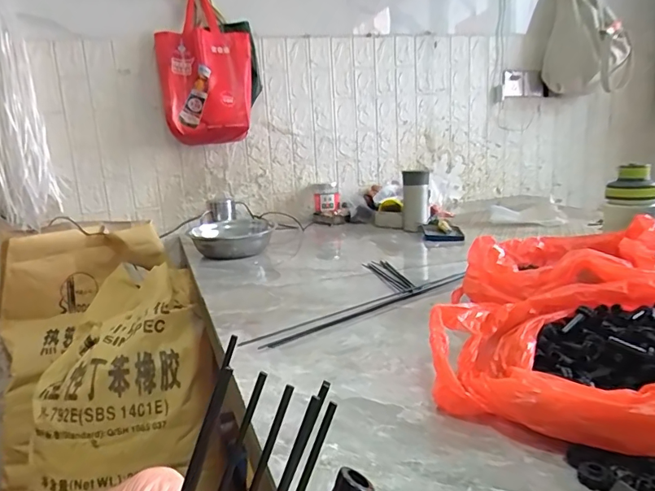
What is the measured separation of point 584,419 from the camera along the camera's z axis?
14.31 inches

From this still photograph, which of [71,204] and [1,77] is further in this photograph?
[71,204]

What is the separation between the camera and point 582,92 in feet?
6.224

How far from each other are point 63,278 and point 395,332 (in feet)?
3.934

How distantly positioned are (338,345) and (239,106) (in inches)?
40.28

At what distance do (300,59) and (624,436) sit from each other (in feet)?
5.403

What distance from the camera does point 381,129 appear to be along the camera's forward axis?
1.856 meters

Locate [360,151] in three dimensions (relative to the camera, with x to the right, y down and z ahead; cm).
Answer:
(12.2, -36.8, 183.2)

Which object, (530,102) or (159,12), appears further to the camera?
(530,102)

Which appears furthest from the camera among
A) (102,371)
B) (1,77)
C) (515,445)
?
(1,77)

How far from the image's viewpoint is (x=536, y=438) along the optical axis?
0.402 m

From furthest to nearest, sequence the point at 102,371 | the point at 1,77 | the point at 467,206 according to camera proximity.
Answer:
the point at 467,206 > the point at 1,77 > the point at 102,371

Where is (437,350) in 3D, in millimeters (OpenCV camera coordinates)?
(101, 98, 447)

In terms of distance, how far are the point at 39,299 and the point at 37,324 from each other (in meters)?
0.078

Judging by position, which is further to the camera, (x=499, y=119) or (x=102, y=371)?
(x=499, y=119)

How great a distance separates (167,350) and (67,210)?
66.3cm

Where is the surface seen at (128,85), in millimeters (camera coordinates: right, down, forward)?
(-659, -528, 1469)

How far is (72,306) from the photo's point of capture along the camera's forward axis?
1.423m

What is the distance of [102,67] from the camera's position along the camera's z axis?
1.441 m

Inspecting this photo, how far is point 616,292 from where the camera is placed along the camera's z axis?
51.8cm

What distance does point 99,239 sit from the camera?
4.721 ft

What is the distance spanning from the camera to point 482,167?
1999 millimetres

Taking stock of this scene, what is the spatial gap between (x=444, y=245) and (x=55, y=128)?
4.060ft
